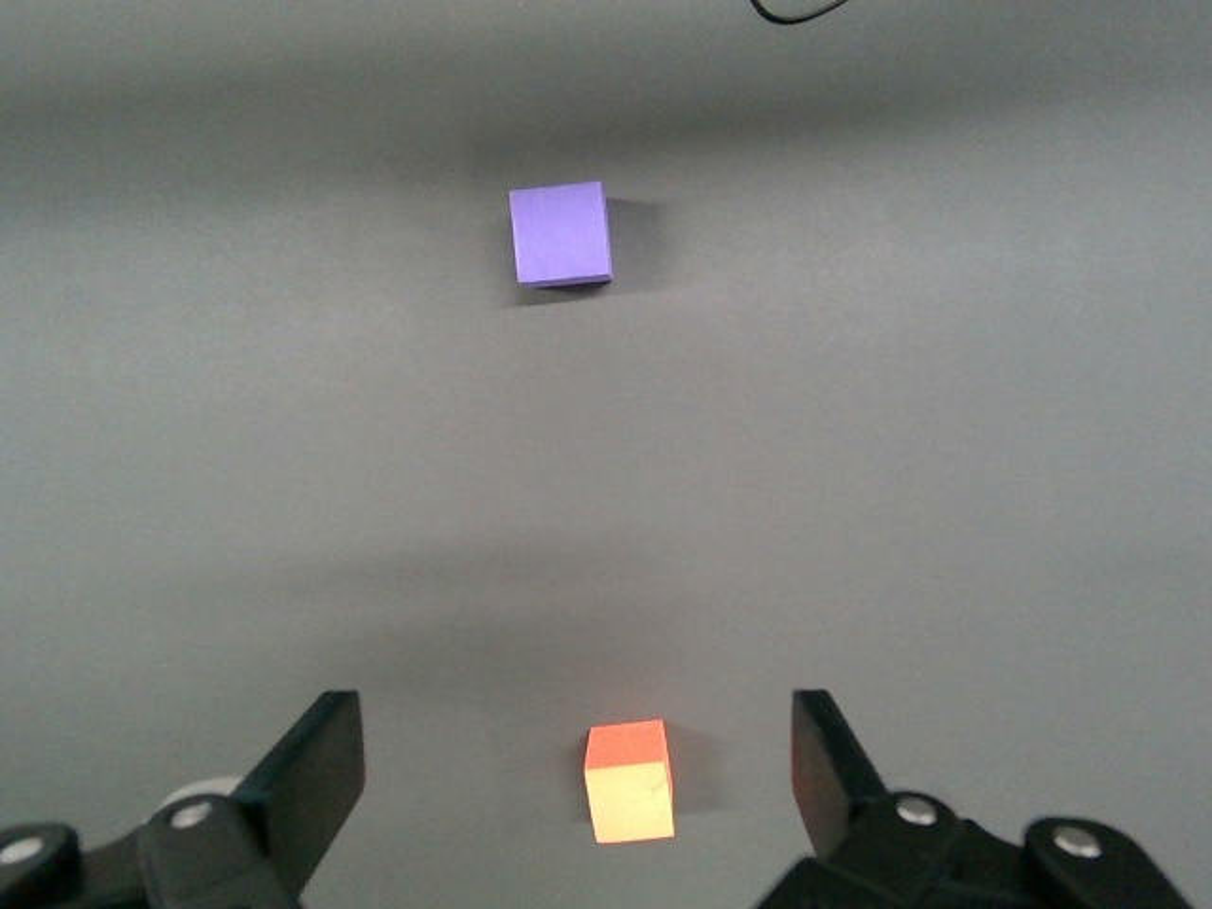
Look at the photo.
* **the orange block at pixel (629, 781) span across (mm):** 62
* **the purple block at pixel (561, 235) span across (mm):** 62
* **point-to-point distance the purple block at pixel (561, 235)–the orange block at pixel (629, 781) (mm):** 395
